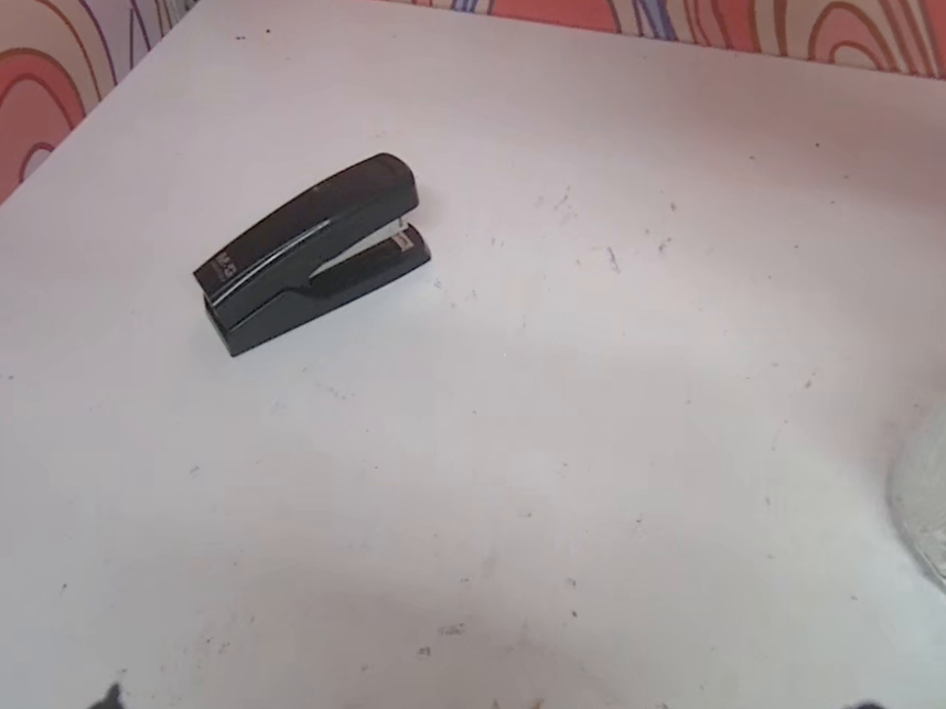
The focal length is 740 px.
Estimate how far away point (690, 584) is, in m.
0.256
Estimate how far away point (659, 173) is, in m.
0.404
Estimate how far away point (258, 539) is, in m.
0.263
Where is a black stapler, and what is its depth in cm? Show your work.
Location: (299, 265)
Edge pixels: (207, 306), (417, 201)
Size in the image = sqrt((417 - 207)^2 + (306 - 201)^2) = 235 px
Real size: about 9.7 cm
Depth = focal length * real size / size in the image = 740 * 9.7 / 235 = 30.5 cm
